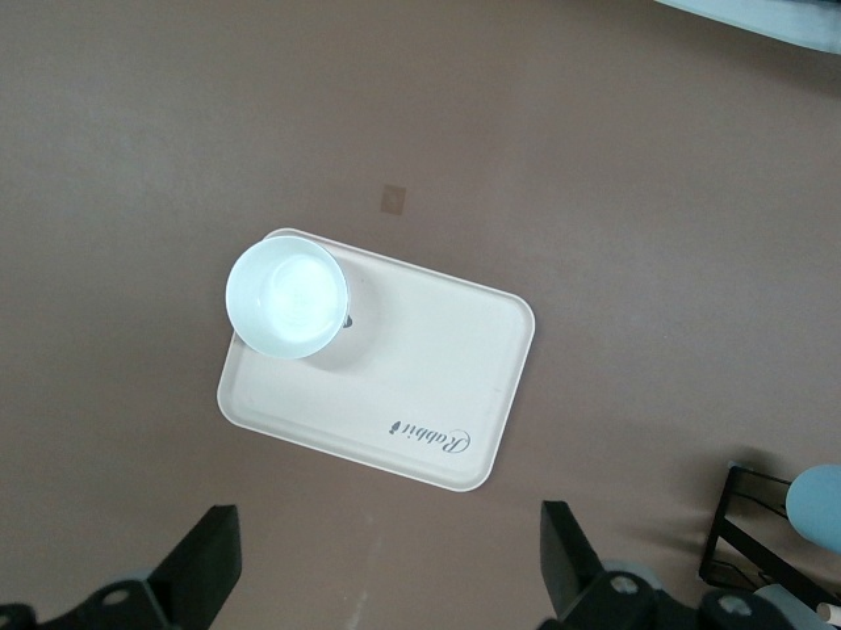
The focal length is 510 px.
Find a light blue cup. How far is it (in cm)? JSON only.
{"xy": [812, 499], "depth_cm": 44.8}
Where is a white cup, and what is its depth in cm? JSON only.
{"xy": [287, 295], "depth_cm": 53.3}
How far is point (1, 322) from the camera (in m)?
0.56
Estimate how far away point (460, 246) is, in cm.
54.5
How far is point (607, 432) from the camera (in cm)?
55.1
